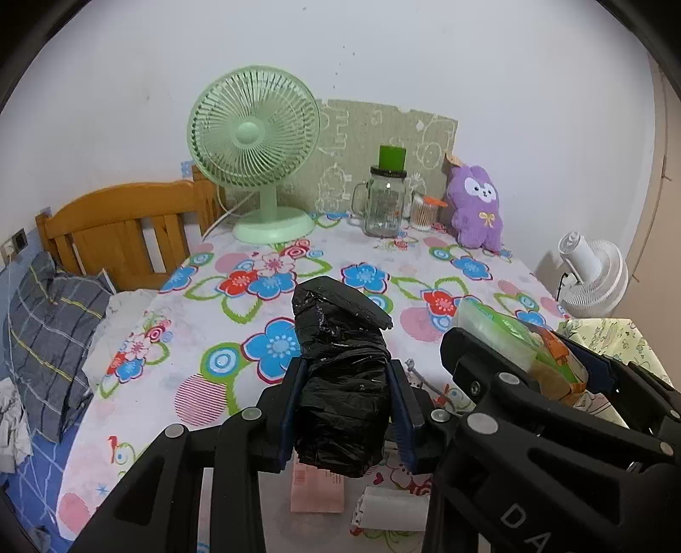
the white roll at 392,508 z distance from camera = 13.6 centimeters
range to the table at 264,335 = 28.8 centimeters
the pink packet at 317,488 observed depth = 15.5 centimeters
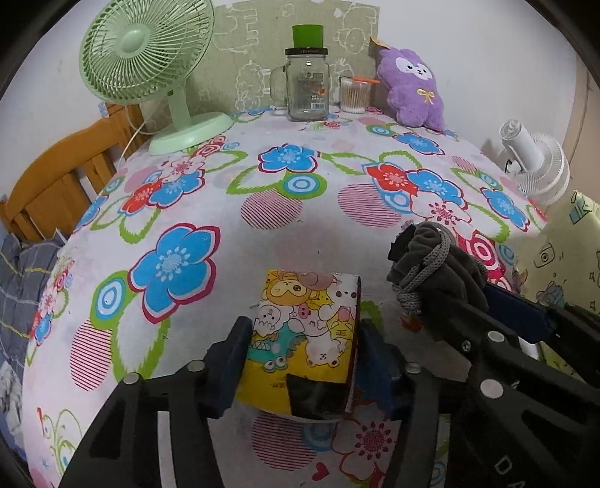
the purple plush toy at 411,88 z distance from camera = 31.6 centimeters
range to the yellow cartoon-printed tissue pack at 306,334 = 9.9 centimeters
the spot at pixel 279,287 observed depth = 11.6 centimeters
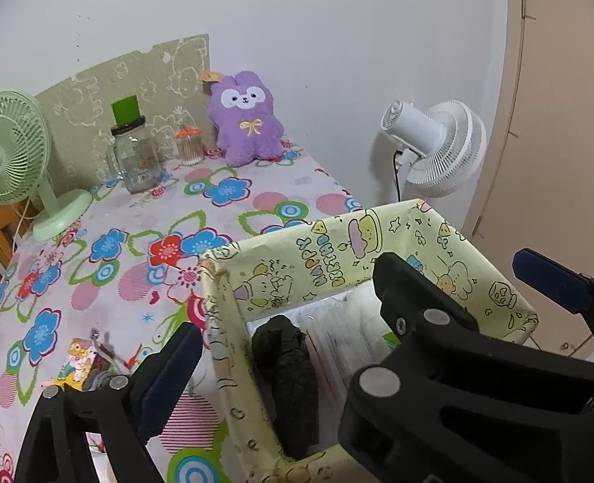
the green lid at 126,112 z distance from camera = 38.8 centimeters
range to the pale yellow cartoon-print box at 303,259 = 21.5 centimeters
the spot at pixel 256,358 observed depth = 18.2 centimeters
